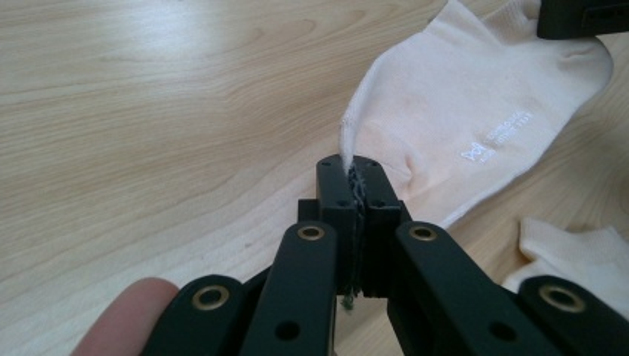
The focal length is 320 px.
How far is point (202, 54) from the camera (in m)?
0.194
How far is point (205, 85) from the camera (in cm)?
18.2
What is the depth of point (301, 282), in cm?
6.0
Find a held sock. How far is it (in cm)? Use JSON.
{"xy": [462, 125], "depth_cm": 15.1}
